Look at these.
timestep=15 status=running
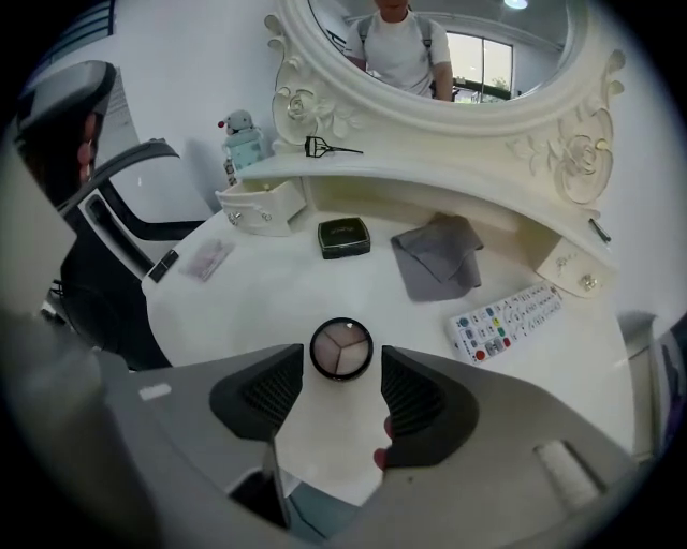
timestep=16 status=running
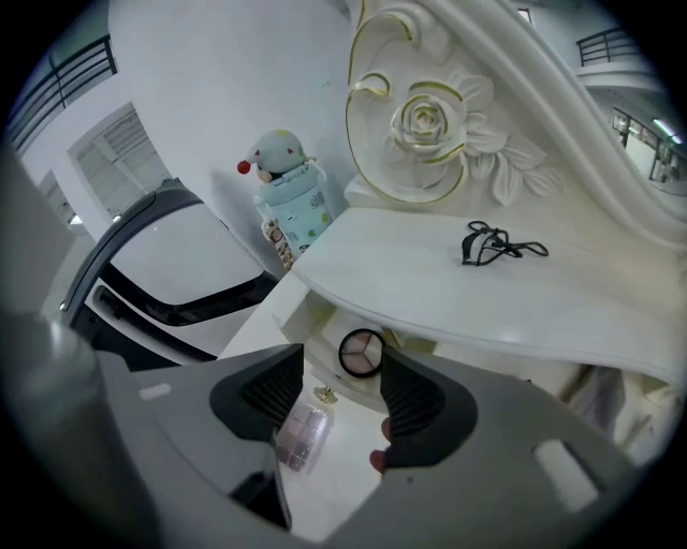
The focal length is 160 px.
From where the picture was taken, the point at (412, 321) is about 4.1 inches away.
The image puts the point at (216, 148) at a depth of 13.0 inches.
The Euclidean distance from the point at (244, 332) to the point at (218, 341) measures 7.7 inches.
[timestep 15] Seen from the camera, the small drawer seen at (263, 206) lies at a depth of 8.4 inches.
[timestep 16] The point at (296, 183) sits 6.9 inches from the camera.
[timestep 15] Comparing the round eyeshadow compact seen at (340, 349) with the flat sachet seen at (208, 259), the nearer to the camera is the round eyeshadow compact.
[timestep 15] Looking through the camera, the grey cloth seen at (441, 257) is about 7.2 inches away.
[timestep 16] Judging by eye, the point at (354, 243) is 7.0 inches from the camera.
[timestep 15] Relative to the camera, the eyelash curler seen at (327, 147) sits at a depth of 9.5 inches.
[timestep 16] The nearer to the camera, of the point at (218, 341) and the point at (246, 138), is the point at (246, 138).
